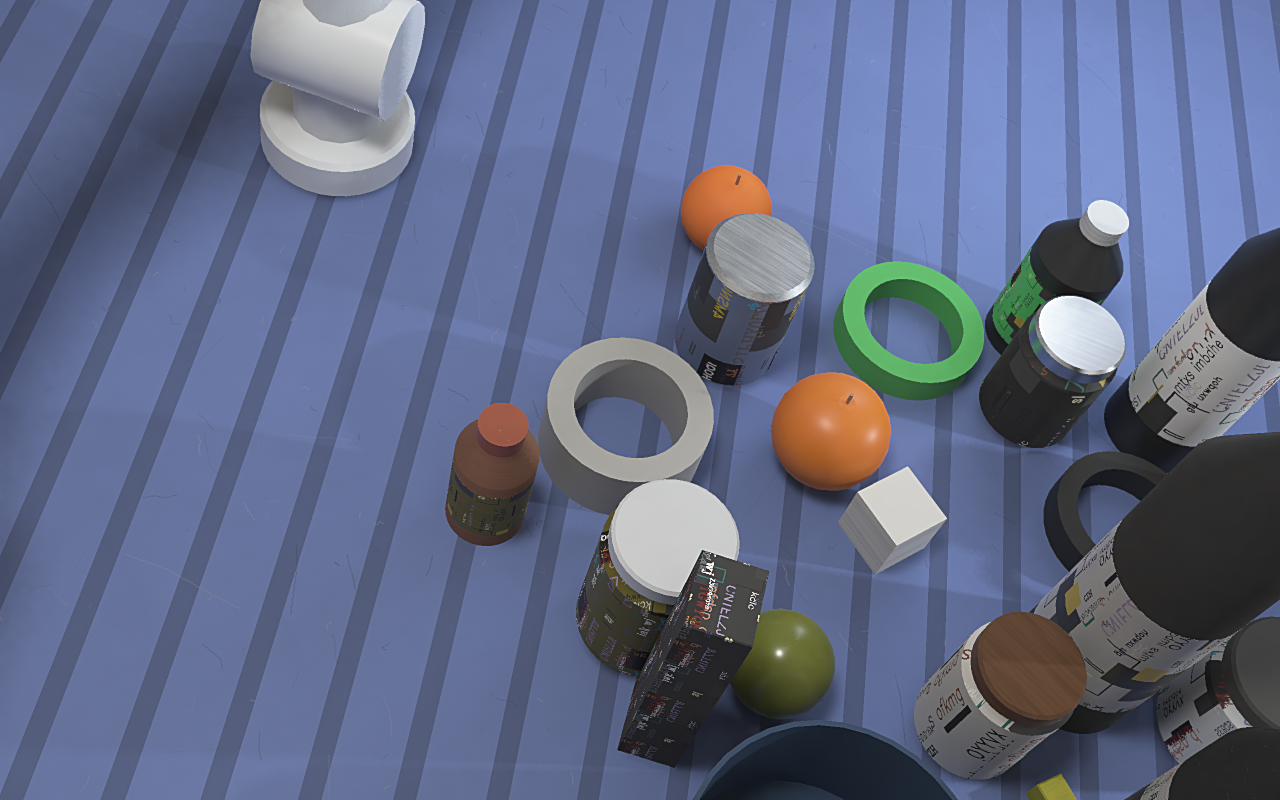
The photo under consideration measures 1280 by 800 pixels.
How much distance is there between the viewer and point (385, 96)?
99.3cm

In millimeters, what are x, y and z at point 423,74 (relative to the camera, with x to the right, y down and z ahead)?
(-169, -254, 1143)

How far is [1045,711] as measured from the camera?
830mm

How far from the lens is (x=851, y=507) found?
97.4 cm

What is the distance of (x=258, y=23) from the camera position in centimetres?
96.6

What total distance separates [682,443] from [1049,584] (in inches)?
10.89

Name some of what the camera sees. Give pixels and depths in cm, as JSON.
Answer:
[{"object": "bottle", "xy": [492, 476], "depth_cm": 87.1}]

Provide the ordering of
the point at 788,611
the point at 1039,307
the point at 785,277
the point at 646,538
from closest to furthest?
the point at 646,538 < the point at 788,611 < the point at 785,277 < the point at 1039,307

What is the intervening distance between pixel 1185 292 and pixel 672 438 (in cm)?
46.2

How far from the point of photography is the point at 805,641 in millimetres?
871

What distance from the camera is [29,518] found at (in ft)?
2.922

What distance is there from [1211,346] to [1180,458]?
0.393ft

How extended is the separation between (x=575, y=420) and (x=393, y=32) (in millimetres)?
283

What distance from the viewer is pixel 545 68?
1.171 metres

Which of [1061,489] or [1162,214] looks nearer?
[1061,489]

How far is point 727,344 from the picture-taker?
0.994m

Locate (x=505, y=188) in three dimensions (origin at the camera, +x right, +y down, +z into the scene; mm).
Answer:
(-101, -159, 1098)

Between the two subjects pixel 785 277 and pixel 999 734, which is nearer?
pixel 999 734
